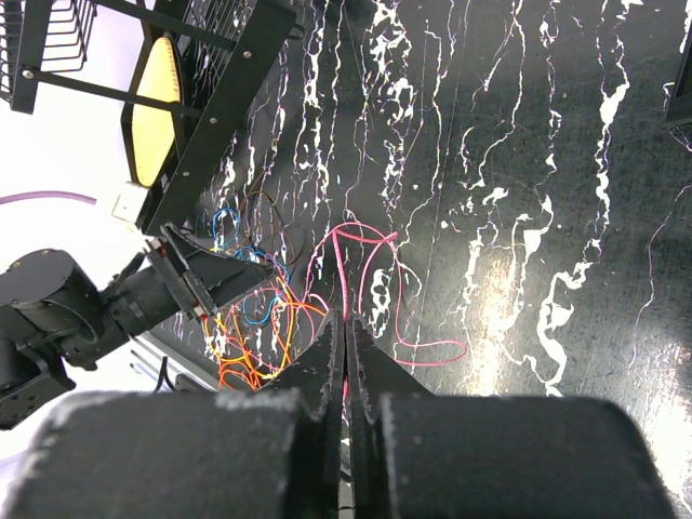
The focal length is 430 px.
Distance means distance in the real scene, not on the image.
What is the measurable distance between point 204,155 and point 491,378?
44.3 centimetres

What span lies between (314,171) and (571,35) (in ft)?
0.94

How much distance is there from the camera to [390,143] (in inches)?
16.71

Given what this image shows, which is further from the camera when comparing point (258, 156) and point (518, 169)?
point (258, 156)

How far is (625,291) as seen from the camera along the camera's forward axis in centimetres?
29.4

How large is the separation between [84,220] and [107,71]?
265 millimetres

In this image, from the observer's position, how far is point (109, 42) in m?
0.73

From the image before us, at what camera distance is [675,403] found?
27.5cm

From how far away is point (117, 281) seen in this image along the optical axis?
0.41 metres

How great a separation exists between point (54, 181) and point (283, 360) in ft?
2.64

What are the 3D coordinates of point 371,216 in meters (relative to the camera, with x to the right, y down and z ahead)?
(0.022, -0.049, 0.443)

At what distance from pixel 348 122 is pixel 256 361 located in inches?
13.25

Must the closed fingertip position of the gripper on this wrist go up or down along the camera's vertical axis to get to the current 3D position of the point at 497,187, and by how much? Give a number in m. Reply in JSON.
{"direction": "up", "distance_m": 0.083}

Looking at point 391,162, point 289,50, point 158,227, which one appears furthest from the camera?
point 158,227

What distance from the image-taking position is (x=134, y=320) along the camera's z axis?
0.41 metres

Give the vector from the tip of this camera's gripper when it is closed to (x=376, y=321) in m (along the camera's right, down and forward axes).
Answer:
(0.029, 0.040, 0.290)

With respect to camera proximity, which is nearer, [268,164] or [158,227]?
[268,164]

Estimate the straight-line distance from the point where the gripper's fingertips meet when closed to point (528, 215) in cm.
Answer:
24.3

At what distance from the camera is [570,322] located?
0.32 m

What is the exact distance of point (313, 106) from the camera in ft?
1.63

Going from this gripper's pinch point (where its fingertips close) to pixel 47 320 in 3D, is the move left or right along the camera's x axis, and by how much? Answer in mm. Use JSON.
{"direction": "left", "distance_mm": 251}

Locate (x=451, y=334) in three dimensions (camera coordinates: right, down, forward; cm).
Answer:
(9.2, 6.4, 38.4)

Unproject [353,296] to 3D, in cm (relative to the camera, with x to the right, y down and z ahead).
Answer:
(0.3, 3.5, 46.1)

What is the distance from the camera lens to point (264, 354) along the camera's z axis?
567 millimetres

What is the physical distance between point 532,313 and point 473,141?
154mm

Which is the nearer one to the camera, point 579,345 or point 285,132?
point 579,345

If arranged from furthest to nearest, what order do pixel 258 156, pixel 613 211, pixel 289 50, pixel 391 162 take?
pixel 258 156, pixel 289 50, pixel 391 162, pixel 613 211
